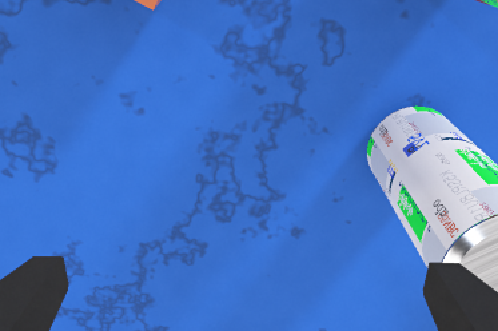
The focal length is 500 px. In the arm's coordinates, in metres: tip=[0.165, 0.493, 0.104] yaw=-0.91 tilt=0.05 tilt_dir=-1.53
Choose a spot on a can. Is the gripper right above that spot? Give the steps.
Can: at (466, 207)
Spot straight below the gripper: (235, 75)
Error right in the image ≈ 0.092 m
Error up in the image ≈ -0.021 m
Image right, in the arm's axes = (cos(yaw), sin(yaw)) = (cos(-0.91), sin(-0.91)) = (0.614, -0.790)
Image up, in the arm's axes = (-sin(yaw), cos(yaw)) = (0.790, 0.614)
Move = error right × image right + error up × image up = 0.092 × (0.614, -0.790) + (-0.021) × (0.790, 0.614) = (0.040, -0.086) m
Goal = tip + move = (0.165, 0.493) + (0.040, -0.086) = (0.205, 0.407) m
Distance to move = √(0.040² + (-0.086)²) = 0.095 m
Lined up (within 0.02 m)? 0.095 ≥ 0.02, so no
